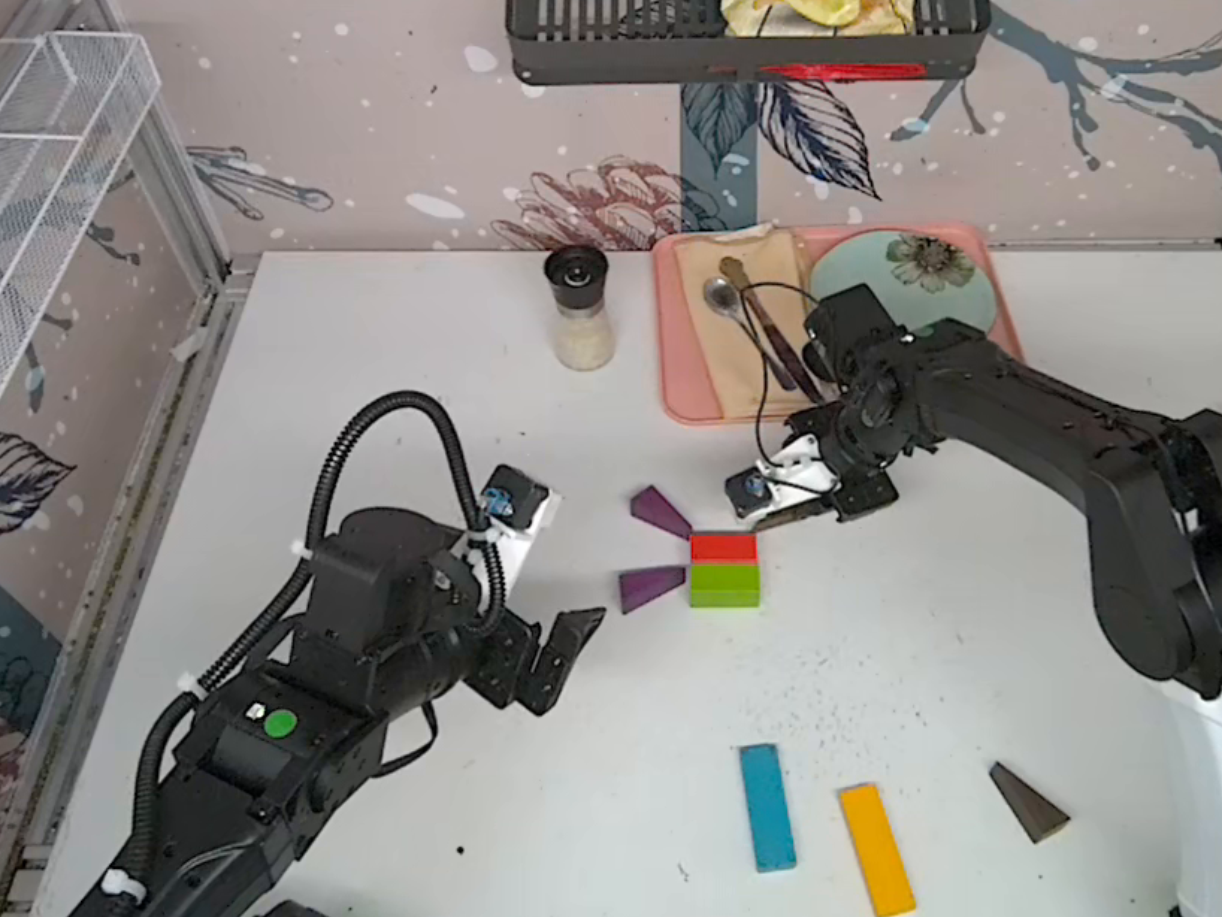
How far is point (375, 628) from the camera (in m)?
0.581
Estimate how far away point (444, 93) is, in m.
1.114
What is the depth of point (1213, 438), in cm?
59.1
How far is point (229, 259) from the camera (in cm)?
126.1
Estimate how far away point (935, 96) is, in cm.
113.6
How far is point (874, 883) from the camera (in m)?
0.810
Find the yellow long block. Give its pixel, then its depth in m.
(883, 866), 0.816 m
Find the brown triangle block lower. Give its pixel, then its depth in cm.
(1038, 816), 82.3 cm
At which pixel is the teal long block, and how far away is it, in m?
(773, 840), 0.825 m
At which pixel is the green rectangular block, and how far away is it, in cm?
(713, 586), 96.0 cm
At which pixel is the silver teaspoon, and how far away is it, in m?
(720, 296), 1.161 m
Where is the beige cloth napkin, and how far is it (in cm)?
(743, 380), 110.7 cm
